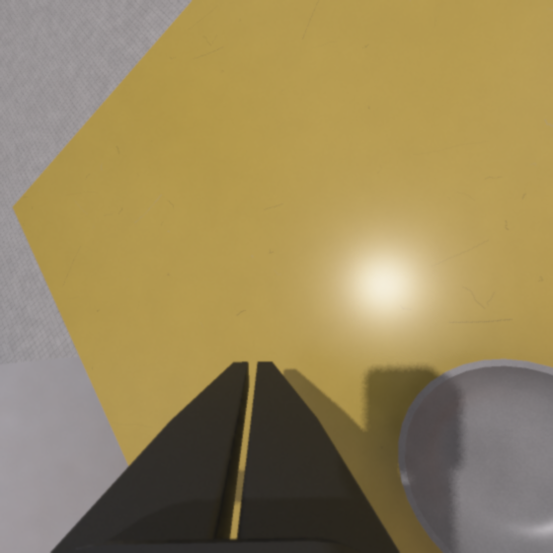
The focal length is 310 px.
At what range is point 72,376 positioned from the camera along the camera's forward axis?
59.1cm

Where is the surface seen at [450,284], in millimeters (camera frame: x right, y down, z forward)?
(96, 5, 169)

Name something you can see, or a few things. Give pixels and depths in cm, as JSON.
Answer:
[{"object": "bowl", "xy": [482, 457], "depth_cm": 15.0}]

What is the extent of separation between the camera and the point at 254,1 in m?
0.246

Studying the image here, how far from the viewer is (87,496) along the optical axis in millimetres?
472

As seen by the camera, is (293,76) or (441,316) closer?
(441,316)

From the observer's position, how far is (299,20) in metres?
0.229

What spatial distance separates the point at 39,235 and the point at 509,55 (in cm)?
38.7

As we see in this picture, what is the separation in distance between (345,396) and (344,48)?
229 mm

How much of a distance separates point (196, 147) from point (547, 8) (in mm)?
233

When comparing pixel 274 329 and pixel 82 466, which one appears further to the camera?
pixel 82 466

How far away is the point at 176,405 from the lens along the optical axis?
0.706 ft

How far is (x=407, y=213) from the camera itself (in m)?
0.182

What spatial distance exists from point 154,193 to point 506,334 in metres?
0.256

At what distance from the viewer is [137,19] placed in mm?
1595

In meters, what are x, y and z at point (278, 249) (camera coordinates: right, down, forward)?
(0.002, -0.018, 0.207)

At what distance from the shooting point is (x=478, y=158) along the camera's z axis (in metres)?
0.174

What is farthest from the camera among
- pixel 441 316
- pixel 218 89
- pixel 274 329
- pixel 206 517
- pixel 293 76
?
pixel 218 89
